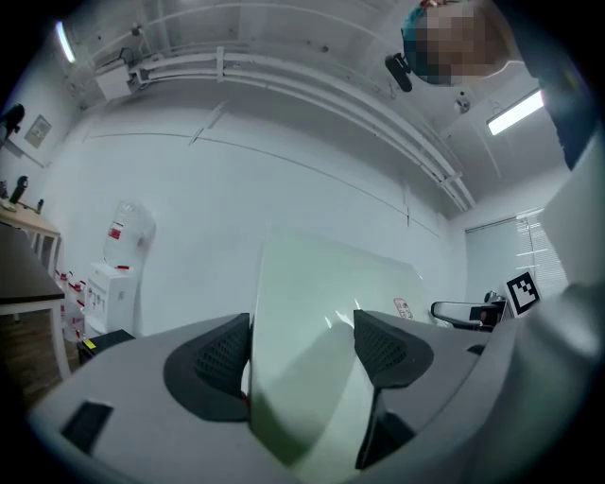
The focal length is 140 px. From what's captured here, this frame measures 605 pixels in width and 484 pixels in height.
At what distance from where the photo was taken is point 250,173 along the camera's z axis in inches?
41.79

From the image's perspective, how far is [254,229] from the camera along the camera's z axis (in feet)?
3.274

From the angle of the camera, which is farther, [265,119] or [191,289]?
[265,119]

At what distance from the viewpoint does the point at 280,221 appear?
1.059 meters

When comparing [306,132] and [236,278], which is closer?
[236,278]

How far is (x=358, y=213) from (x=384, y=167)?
89.4cm

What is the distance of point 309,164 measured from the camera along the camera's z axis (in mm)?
1228

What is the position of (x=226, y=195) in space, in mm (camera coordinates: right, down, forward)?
(-581, -362, 980)

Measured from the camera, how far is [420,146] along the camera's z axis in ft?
3.780

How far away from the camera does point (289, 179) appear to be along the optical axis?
1.144 metres

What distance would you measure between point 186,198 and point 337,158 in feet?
4.750

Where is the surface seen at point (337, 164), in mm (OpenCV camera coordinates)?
(358, -796, 1330)

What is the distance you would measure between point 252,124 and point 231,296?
5.243 feet

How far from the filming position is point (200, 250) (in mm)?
870

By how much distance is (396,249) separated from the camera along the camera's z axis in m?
1.341

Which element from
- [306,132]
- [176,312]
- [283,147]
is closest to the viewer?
[176,312]

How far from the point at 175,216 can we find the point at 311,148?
4.426ft
